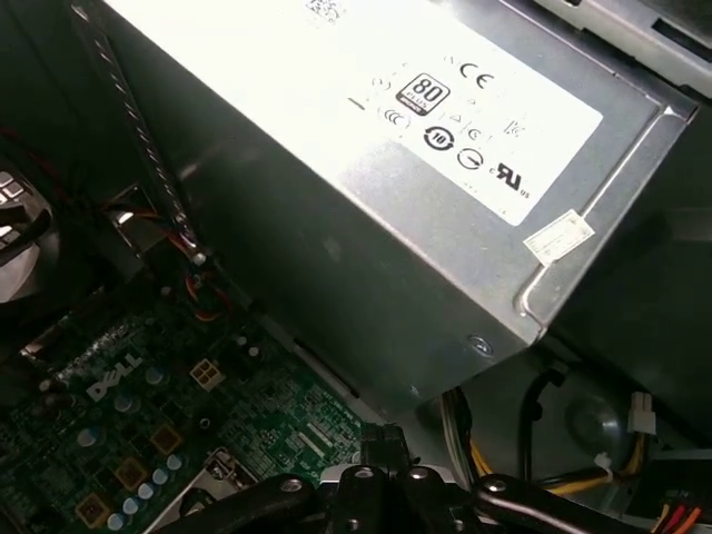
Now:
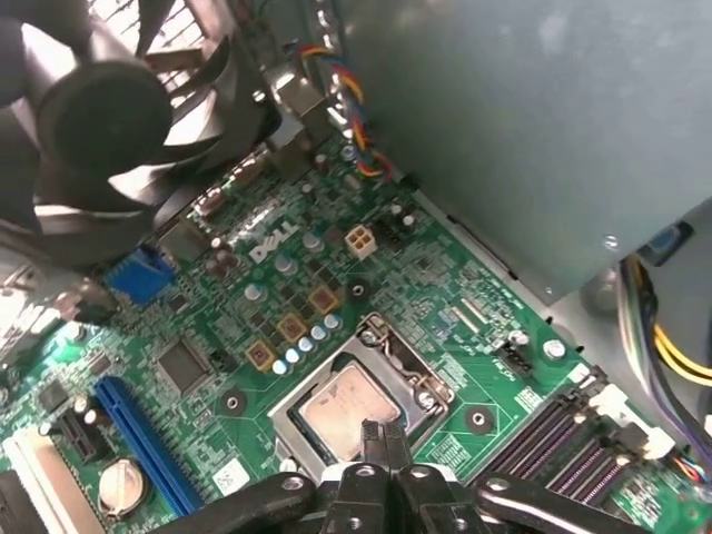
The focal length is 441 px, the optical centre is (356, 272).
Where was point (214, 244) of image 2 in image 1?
[42, 387]
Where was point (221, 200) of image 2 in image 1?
[57, 334]
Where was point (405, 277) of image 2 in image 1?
[252, 406]
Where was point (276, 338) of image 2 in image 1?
[113, 486]
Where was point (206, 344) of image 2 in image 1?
[27, 503]
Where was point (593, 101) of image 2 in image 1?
[372, 300]
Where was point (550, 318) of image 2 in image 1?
hidden
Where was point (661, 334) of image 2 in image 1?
[474, 447]
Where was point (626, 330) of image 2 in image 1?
[450, 442]
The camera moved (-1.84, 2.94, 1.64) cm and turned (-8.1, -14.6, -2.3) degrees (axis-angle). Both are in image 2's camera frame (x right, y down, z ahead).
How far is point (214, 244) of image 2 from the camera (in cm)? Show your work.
Same point in image 1: (42, 387)
Lens distortion: small
Corrected for the turn = (42, 387) rotated by (8.1, 14.6, 2.3) degrees = (190, 303)
Disparity in y = 303 - 244 = 59 px
Pixels from centre = 303 - 272 = 31 px
Depth = (focal length · move down - pixels from centre · move ahead) / disparity = (441 · 2.94 - 31 · 1.64) / 59 = (1296.54 - 50.84) / 59 = 1245.7 / 59 = 21.1 cm
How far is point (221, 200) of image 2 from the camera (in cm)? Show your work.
Same point in image 1: (57, 334)
Lens distortion: small
Corrected for the turn = (57, 334) rotated by (8.1, 14.6, 2.3) degrees = (200, 259)
Disparity in y = 259 - 200 = 59 px
Pixels from centre = 259 - 272 = -13 px
Depth = (focal length · move down - pixels from centre · move ahead) / disparity = (441 · 2.94 - (-13) · 1.64) / 59 = (1296.54 - (-21.32)) / 59 = 1317.86 / 59 = 22.3 cm
